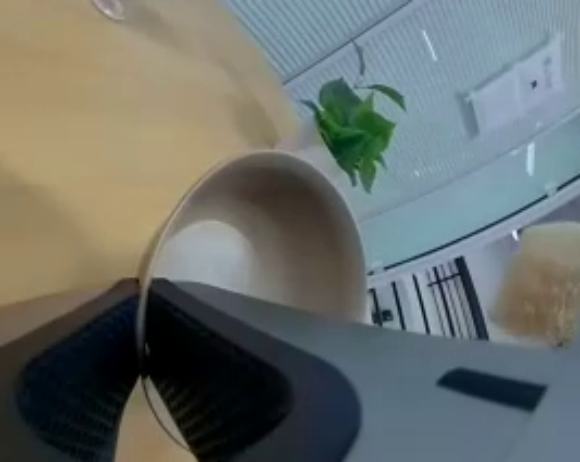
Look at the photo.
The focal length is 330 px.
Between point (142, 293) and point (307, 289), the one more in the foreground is point (142, 293).
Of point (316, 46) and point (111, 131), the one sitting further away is point (316, 46).
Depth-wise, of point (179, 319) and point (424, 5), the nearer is point (179, 319).
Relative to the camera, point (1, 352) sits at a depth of 5.7 cm.
